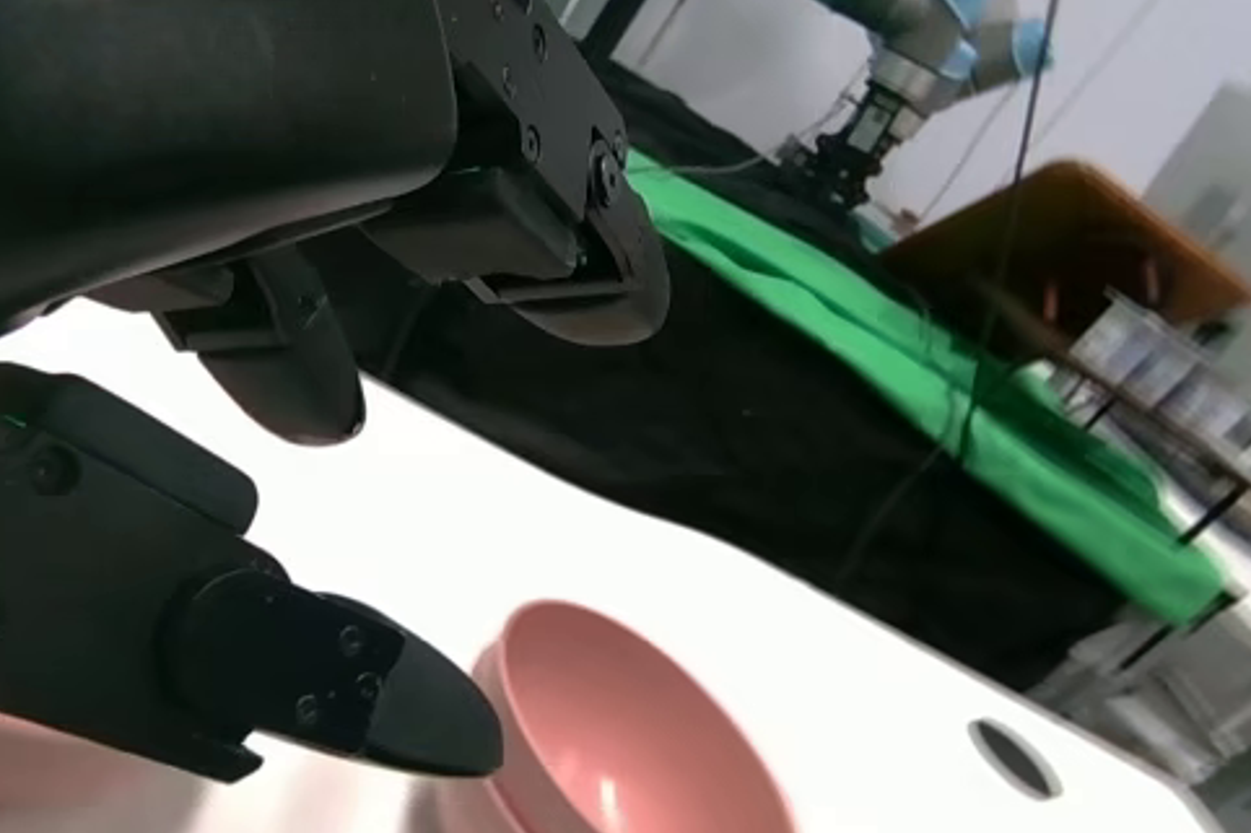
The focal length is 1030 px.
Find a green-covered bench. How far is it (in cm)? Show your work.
Pixel: (878, 330)
Edge pixels: (688, 179), (1223, 595)
Size in pixels = √((1223 - 688)² + (595 - 179)²) = 678 px
Actual size ≈ 63.2 cm
Distance = focal length × actual size / size in pixels = 1030 × 63.2 / 678 = 96.0 cm
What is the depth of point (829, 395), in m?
0.918
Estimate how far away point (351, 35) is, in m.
0.083
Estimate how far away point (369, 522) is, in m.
0.468
